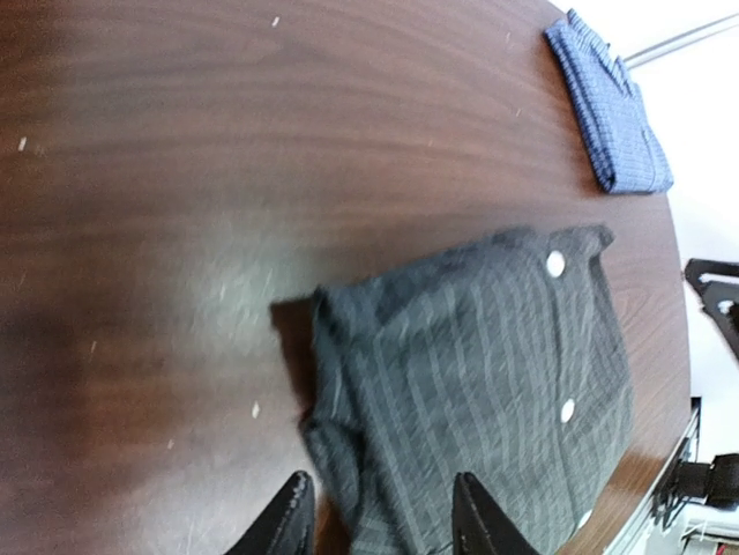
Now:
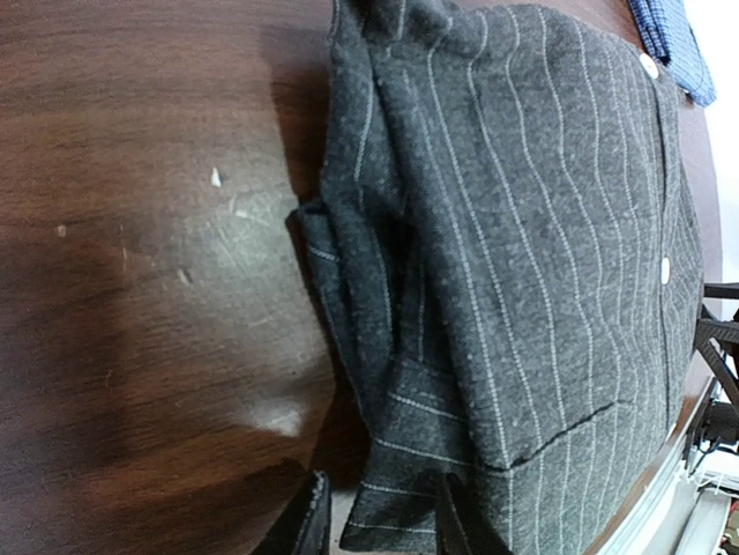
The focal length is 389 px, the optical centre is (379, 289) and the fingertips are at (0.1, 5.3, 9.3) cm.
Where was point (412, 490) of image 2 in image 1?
out of view
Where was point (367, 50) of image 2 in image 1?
[334, 348]
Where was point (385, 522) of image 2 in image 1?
out of view
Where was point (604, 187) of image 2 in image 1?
[491, 393]
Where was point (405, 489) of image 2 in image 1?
out of view
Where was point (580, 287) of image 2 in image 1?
[468, 460]
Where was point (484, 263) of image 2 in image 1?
[404, 457]
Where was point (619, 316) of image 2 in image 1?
[507, 465]
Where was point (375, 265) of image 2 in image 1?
[346, 457]
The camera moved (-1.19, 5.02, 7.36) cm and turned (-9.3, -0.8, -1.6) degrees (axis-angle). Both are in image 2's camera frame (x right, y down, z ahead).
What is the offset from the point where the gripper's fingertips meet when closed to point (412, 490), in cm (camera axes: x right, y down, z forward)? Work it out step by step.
Same point in image 1: out of view, so can't triangulate
Estimated depth ≈ 8.9 cm
Right of the camera ≈ 0.8 cm
Down from the camera ≈ 5.1 cm
From the fingertips = (right, down, depth) - fingertips = (0.8, 5.1, 8.9) - (0.1, 5.3, 9.3) = (0.7, -0.2, -0.4) cm
Between the fingers? yes
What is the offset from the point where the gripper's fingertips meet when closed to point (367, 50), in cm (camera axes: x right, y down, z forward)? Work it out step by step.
Same point in image 1: (334, 348)
Lens distortion: too large to triangulate
Estimated depth ≈ 7.6 cm
Right of the camera ≈ -0.3 cm
Down from the camera ≈ -5.3 cm
From the fingertips = (right, down, depth) - fingertips = (-0.3, -5.3, 7.6) - (0.1, 5.3, 9.3) = (-0.4, -10.6, -1.7) cm
Between the fingers? no
